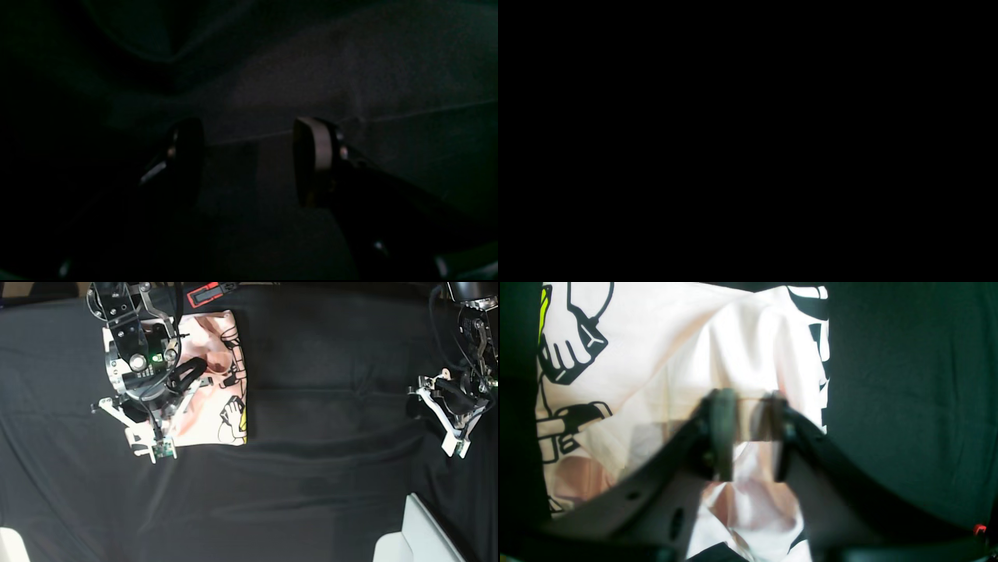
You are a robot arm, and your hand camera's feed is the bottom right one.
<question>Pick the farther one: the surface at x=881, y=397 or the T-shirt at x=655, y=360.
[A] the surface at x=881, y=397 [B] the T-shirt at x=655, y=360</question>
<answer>[A]</answer>
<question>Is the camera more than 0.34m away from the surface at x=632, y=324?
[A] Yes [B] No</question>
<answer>[B]</answer>
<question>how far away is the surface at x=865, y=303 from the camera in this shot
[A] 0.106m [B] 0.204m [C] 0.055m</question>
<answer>[B]</answer>
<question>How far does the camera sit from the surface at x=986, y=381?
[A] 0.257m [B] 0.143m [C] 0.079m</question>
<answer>[A]</answer>
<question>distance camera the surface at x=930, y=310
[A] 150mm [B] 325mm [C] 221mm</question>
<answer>[C]</answer>
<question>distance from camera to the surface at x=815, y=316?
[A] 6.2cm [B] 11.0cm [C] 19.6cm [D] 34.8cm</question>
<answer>[C]</answer>
